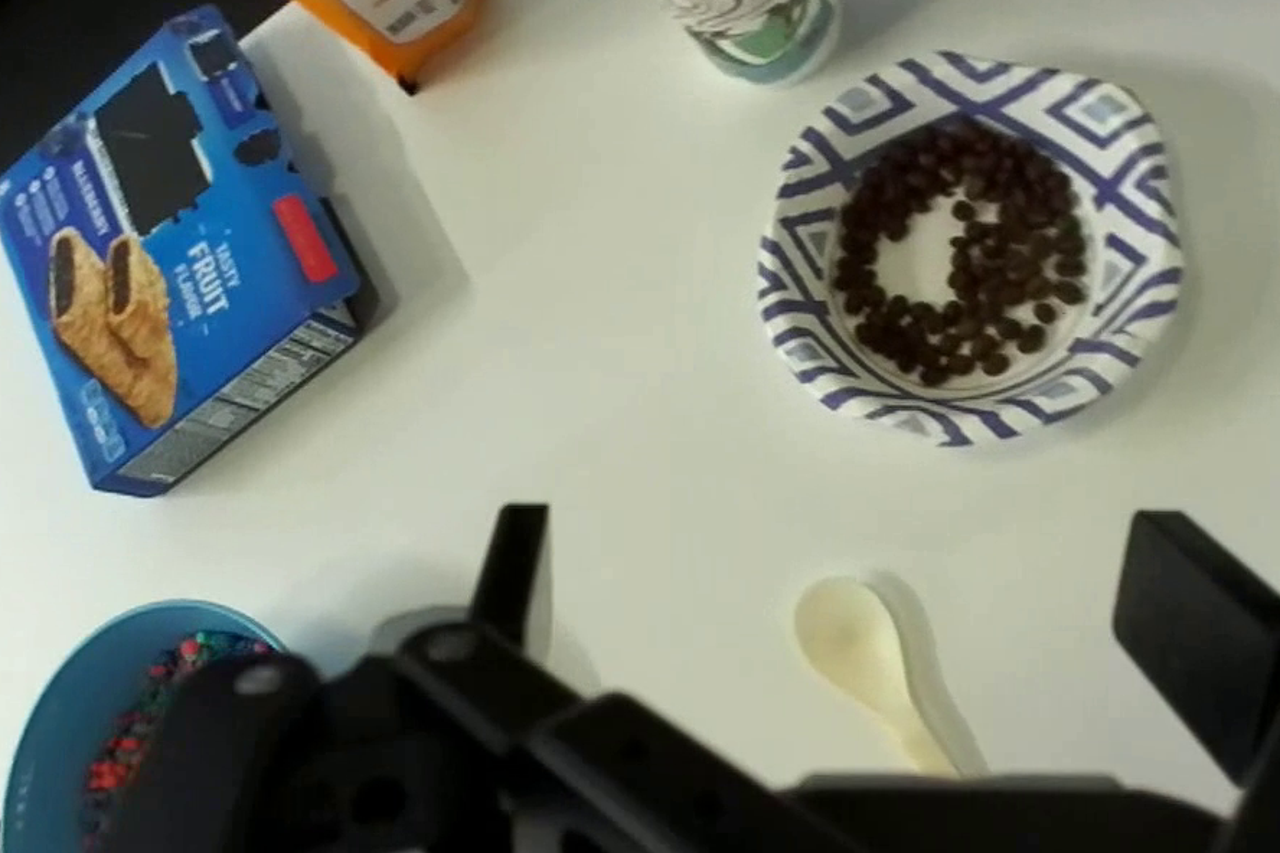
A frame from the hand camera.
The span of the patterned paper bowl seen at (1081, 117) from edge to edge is 14.5 centimeters.
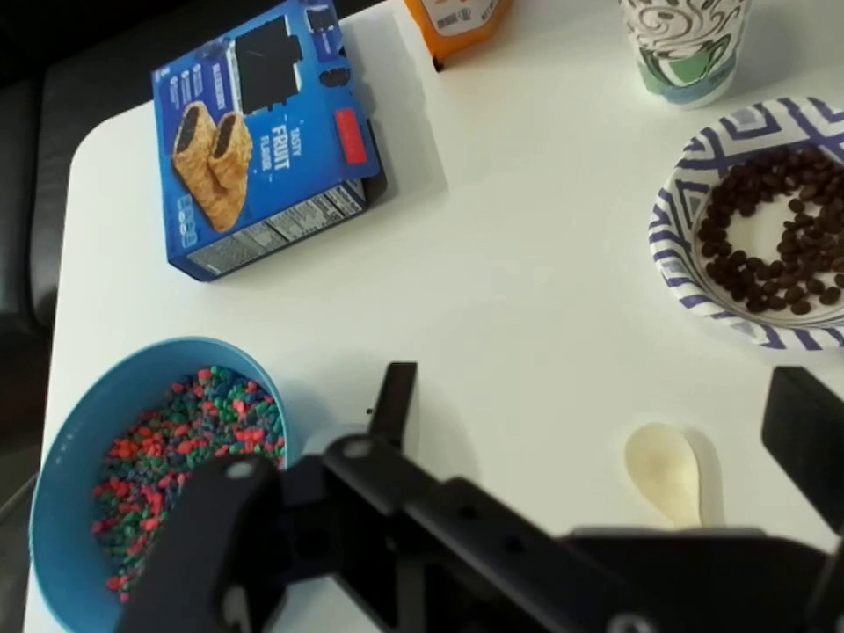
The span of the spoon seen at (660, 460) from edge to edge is 3.5 centimeters.
